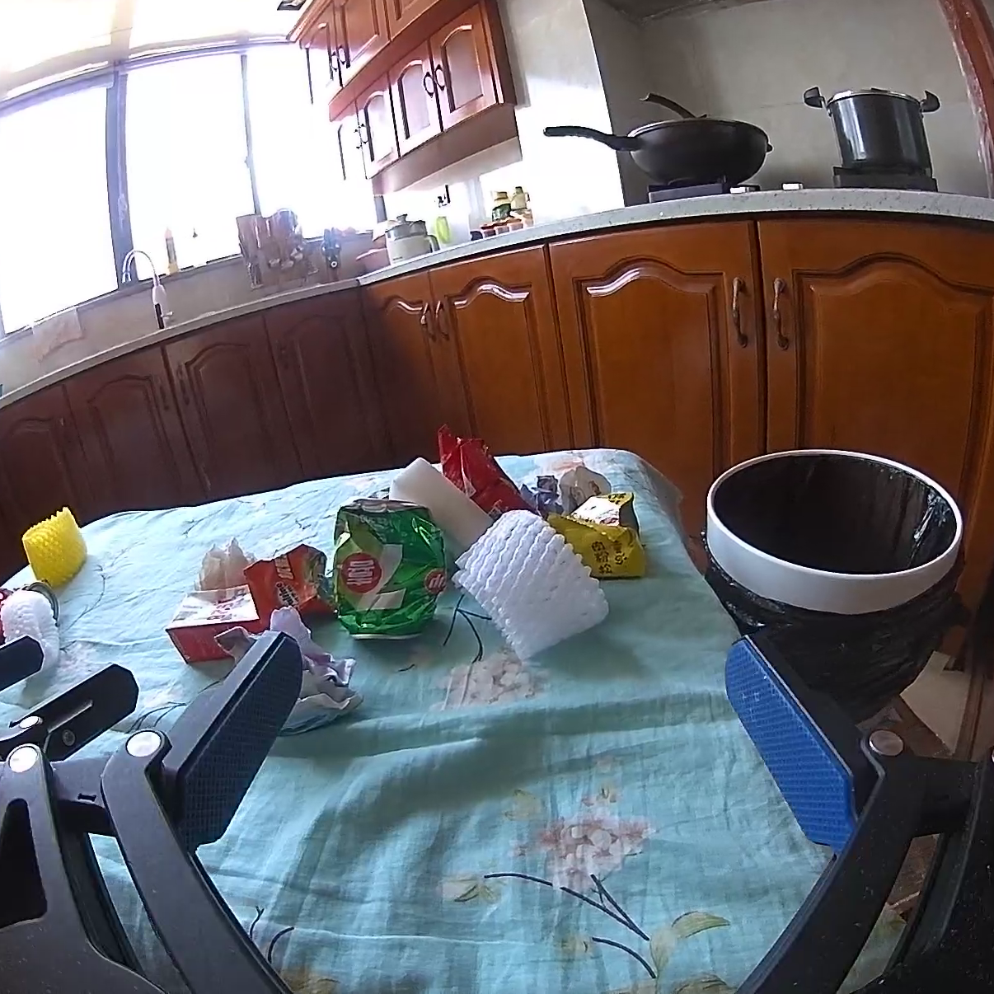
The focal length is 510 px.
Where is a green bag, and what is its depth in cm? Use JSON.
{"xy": [389, 564], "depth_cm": 30.6}
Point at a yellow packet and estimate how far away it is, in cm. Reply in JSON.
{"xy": [603, 541], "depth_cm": 31.2}
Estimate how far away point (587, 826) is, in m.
0.17
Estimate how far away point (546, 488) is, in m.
0.38
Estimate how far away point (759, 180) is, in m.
1.04
